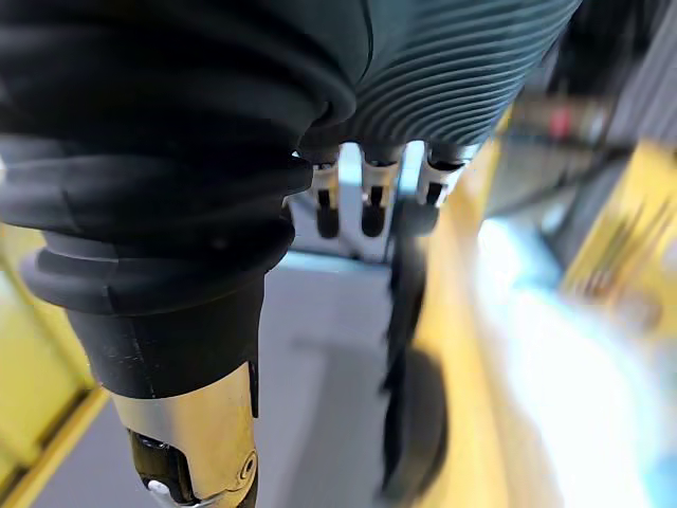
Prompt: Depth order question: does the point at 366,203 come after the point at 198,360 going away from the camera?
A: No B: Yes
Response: B

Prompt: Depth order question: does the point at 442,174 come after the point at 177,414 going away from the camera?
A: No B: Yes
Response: B

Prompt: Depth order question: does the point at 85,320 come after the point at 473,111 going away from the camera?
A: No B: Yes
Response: A

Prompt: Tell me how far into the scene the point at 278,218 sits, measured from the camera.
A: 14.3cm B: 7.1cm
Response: B

